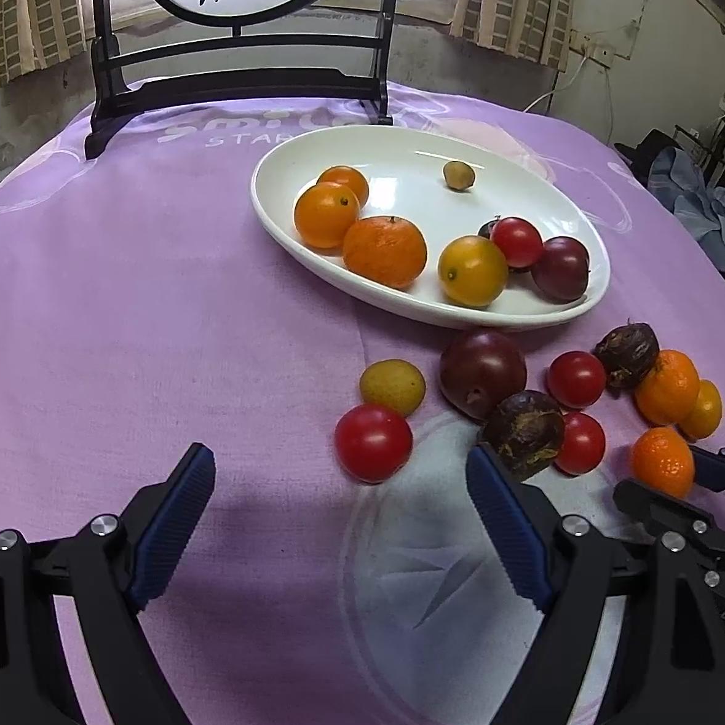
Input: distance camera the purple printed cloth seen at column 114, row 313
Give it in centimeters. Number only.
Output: 18.7
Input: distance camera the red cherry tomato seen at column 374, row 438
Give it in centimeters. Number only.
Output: 13.4
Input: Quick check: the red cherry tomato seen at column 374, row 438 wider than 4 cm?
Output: no
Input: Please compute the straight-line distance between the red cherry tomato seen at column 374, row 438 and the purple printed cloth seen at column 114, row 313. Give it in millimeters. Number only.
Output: 159
